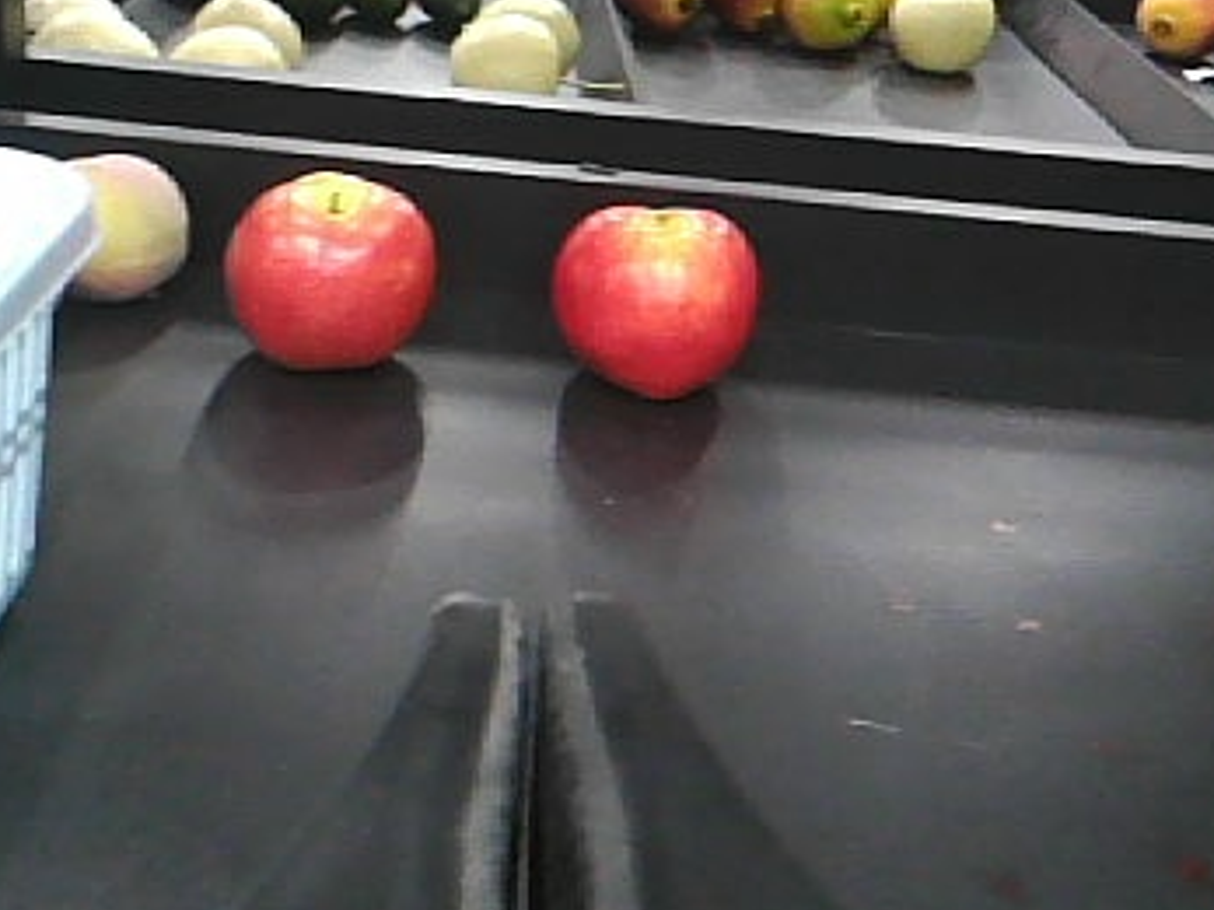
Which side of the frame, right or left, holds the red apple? Left
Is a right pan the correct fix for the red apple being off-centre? No
